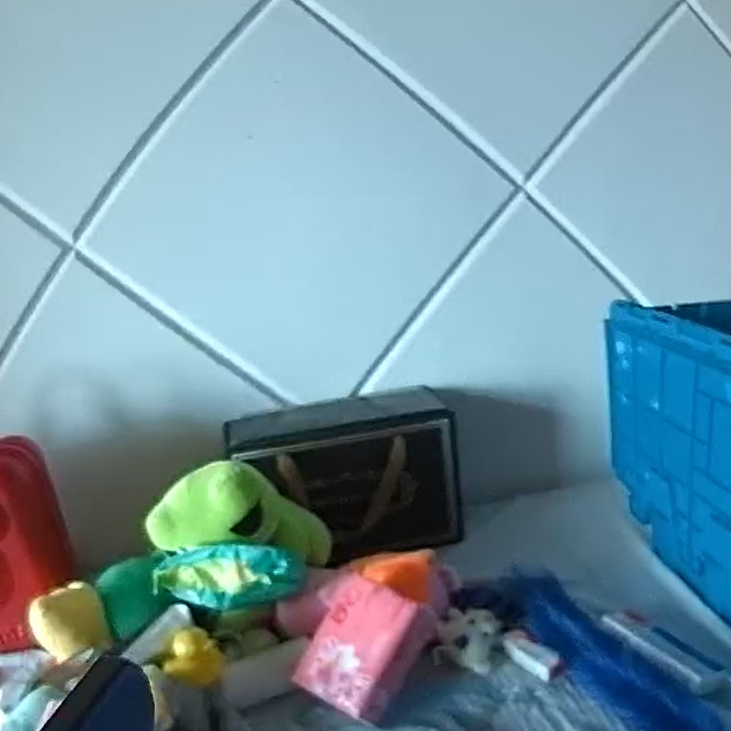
Prompt: What width must the gripper clear to close on the pink box at (356, 663) in m? Answer in JSON.
Response: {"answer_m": 0.088}

Prompt: Pick the nearer of the pink box at (356, 663) and the black gift box at (368, 460). Answer in JSON.
Response: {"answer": "pink box"}

